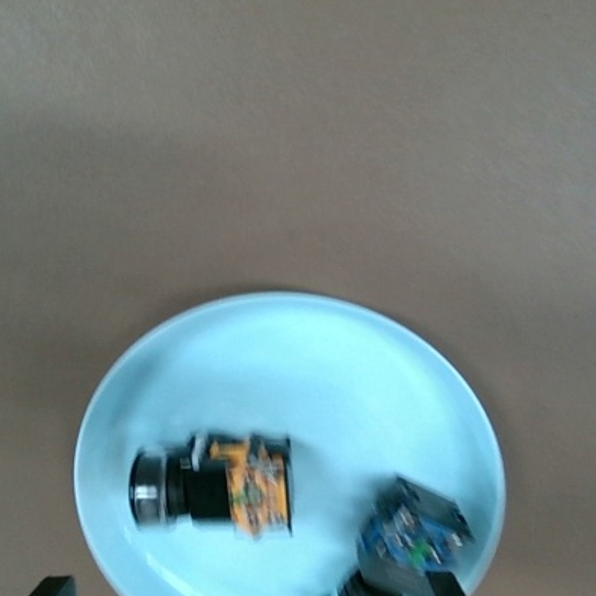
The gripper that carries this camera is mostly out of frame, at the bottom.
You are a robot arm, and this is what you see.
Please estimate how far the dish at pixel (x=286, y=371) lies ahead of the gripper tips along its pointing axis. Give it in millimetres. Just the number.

88

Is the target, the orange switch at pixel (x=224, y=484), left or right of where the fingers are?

left

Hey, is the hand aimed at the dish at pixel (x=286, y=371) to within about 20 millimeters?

no

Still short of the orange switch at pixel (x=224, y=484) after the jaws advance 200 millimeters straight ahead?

no

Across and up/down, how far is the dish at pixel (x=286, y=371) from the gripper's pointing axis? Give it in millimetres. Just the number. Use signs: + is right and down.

(8, -52)

